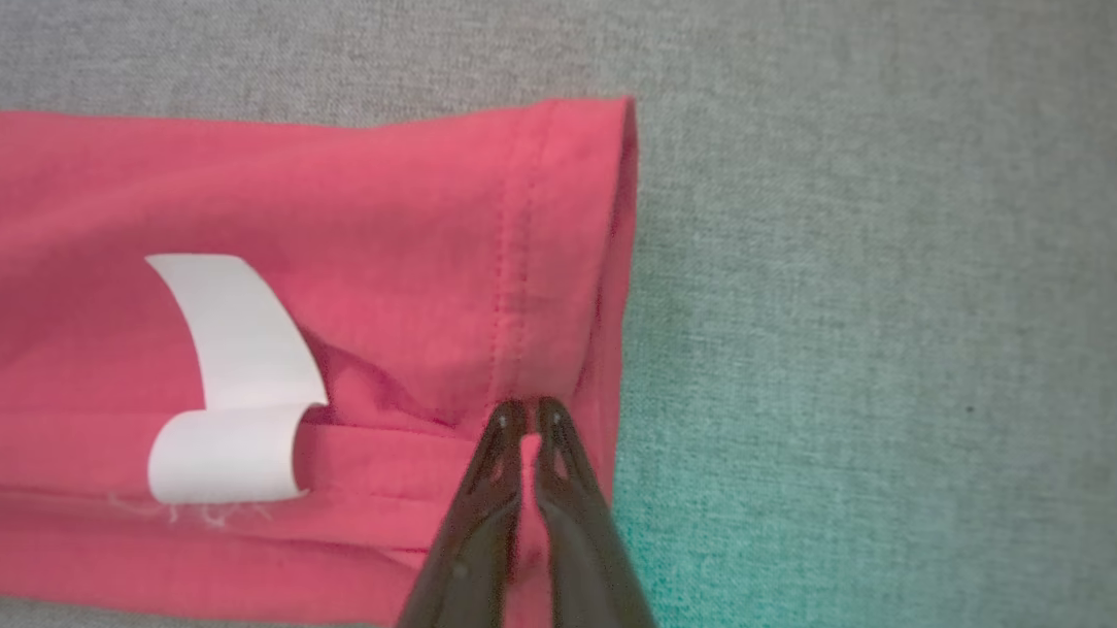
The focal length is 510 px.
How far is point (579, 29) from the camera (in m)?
0.117
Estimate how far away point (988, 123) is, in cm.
11.0
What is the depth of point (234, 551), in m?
0.105
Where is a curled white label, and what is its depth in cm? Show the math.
Position in the image: (222, 374)
Edge pixels: (236, 256), (237, 502)
Size in the image = sqrt((237 - 236)^2 + (502 - 256)^2) = 246 px
True size: about 4.8 cm
Depth = focal length * true size / size in the image = 510 * 4.8 / 246 = 10.0 cm
